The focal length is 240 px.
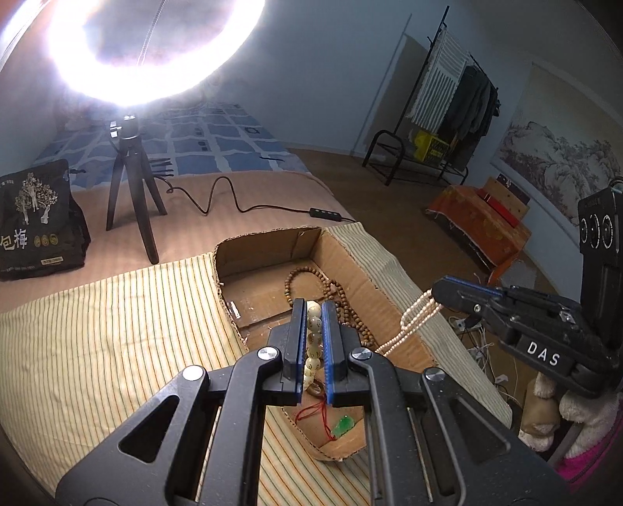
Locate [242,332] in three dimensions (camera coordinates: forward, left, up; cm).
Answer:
(25.2, 7.9, -9.9)

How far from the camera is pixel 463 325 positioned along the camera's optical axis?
0.798 meters

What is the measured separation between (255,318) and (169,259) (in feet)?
0.518

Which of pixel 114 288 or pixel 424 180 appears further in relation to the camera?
pixel 424 180

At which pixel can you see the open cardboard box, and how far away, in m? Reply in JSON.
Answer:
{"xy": [264, 249], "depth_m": 0.317}

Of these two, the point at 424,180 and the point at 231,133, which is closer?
the point at 231,133

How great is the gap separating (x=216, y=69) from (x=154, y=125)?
0.722 metres

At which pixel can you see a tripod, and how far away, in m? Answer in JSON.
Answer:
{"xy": [139, 195], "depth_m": 0.251}

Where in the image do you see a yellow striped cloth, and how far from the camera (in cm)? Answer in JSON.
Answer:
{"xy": [116, 331], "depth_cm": 19.3}

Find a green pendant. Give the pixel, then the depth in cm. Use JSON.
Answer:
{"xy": [343, 424], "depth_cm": 19.7}

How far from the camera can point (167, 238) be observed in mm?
330

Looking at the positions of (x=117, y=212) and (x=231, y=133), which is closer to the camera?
(x=117, y=212)

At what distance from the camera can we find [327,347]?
0.083 m

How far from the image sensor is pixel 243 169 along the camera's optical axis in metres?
0.583

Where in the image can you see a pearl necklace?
(412,318)

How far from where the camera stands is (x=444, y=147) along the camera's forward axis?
6.180 ft

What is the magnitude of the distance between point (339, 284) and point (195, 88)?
98.4 centimetres

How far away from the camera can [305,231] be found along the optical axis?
1.109ft

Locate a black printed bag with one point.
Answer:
[35, 222]

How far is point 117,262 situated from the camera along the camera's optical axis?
260 mm

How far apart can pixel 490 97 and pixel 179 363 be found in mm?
2736

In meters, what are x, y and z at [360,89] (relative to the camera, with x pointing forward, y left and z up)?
(1.632, -0.398, 1.276)

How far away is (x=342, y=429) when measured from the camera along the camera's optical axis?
7.57 inches
